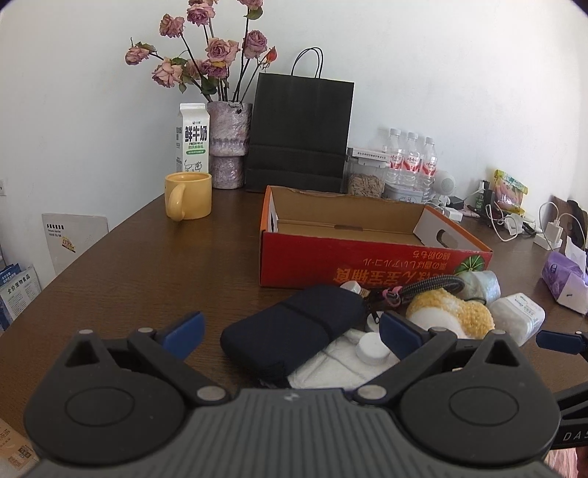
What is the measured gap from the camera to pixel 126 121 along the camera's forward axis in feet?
2.323

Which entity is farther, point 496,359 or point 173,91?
point 173,91

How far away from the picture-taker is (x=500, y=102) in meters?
0.673

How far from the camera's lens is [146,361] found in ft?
0.237

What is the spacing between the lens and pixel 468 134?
0.735 metres

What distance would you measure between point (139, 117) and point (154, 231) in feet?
1.753

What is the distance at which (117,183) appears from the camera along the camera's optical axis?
79.5 centimetres

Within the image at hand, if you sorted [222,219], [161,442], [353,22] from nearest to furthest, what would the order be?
[161,442] → [222,219] → [353,22]

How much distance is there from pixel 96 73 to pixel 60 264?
2.754 ft

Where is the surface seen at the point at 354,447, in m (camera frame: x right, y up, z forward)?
(0.012, -0.039, 0.042)

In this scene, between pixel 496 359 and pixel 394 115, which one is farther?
pixel 394 115

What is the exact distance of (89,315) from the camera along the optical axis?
0.226 meters

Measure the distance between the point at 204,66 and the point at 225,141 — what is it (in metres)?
0.205

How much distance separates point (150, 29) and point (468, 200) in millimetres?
1223

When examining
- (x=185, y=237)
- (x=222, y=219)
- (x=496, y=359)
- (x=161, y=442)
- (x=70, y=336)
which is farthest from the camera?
(x=222, y=219)

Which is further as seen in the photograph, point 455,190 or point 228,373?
point 455,190

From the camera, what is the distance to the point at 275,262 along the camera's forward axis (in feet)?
0.988

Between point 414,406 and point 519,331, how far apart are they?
0.941 ft

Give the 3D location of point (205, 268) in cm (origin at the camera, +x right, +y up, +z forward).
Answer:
(-11.3, -3.0, 34.4)

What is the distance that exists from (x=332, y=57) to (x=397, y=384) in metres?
0.833

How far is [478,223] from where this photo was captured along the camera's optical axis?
2.386ft

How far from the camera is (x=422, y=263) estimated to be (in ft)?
1.021

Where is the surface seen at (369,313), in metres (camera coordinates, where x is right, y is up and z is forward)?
(0.080, -0.071, 0.272)
